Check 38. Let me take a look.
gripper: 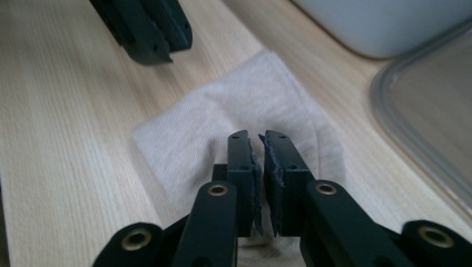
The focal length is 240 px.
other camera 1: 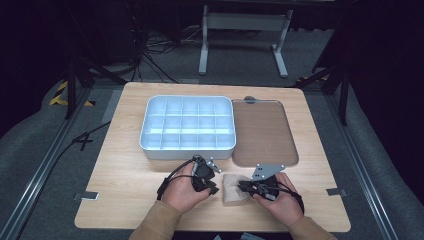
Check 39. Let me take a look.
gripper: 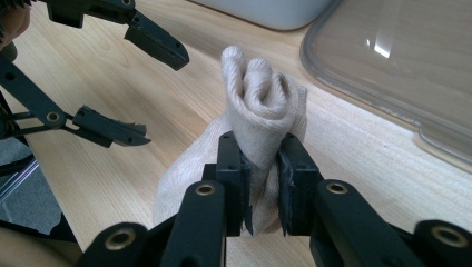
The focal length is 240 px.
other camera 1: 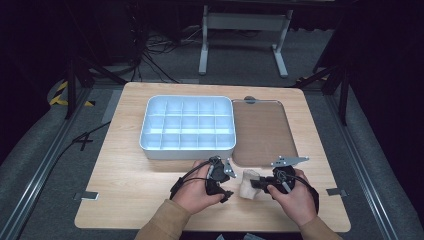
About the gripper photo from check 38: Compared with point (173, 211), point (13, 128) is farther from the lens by 3.0 cm.
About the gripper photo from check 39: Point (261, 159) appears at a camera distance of 8.6 cm.
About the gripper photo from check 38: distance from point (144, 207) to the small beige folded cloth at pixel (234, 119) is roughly 6.6 cm
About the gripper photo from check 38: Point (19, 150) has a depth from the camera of 13.9 cm.
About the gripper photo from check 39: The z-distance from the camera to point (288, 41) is 19.5 cm.
